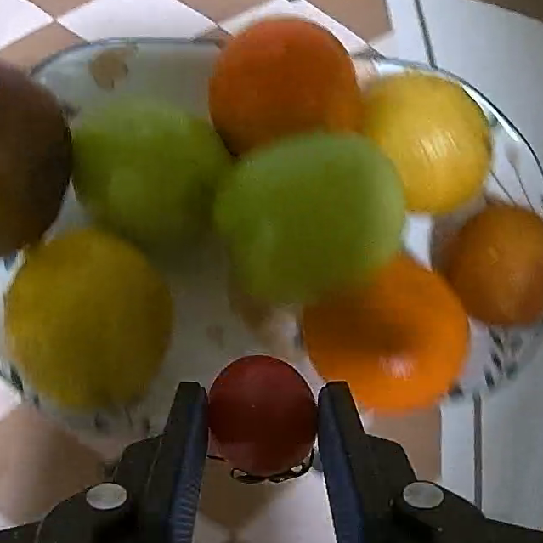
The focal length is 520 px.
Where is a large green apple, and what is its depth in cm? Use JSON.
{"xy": [308, 214], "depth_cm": 14.1}
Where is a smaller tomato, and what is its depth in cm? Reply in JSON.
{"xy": [262, 405], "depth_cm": 11.8}
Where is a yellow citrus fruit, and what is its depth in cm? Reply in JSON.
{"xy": [87, 306], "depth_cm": 14.3}
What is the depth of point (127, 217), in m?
0.164
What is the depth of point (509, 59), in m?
0.292
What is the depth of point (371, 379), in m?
0.166
